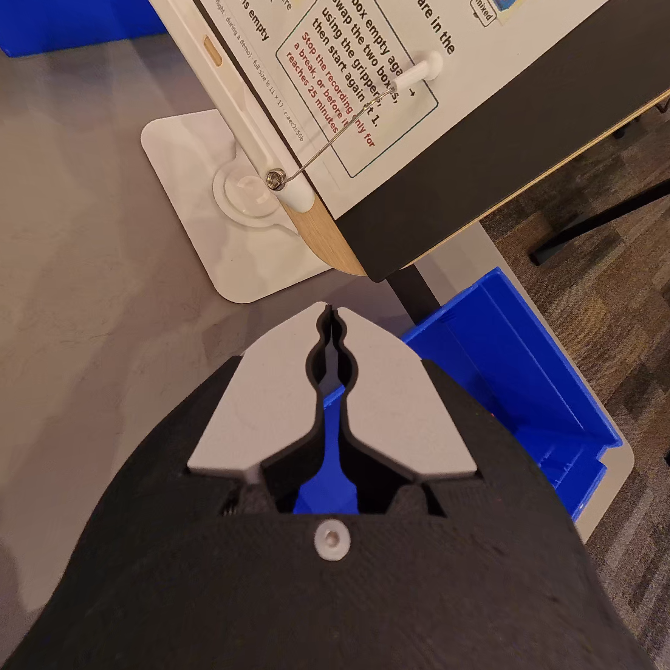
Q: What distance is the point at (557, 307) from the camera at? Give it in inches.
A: 63.5 inches
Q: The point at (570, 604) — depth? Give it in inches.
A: 1.9 inches
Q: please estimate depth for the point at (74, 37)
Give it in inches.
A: 12.0 inches
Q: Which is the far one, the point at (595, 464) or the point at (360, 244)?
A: The point at (595, 464)
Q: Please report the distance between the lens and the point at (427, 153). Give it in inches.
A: 5.9 inches
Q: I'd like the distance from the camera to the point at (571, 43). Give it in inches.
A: 4.8 inches
